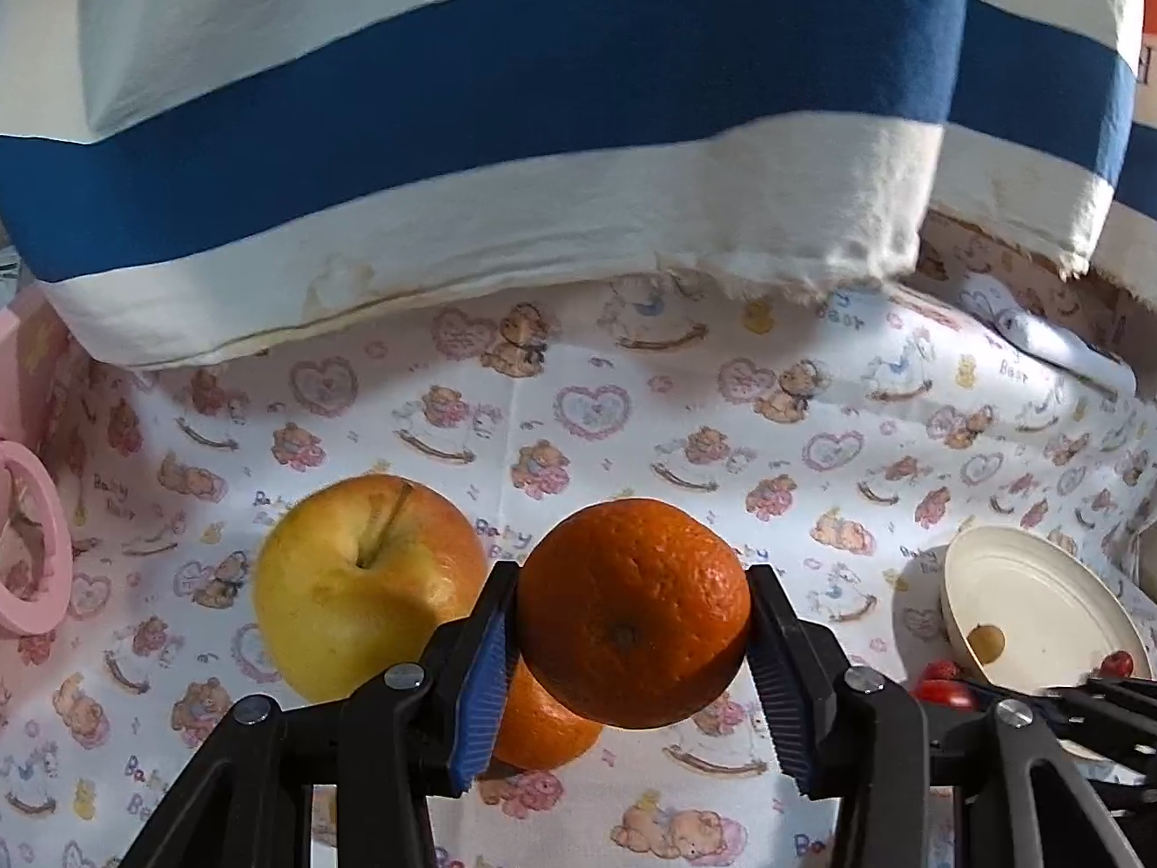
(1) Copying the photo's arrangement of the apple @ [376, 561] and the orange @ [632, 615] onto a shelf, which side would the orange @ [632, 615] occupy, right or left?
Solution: right
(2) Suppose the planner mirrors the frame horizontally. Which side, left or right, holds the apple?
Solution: right
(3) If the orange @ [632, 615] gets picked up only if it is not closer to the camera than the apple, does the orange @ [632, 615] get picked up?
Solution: no
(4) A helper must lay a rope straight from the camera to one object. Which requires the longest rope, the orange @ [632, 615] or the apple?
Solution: the apple
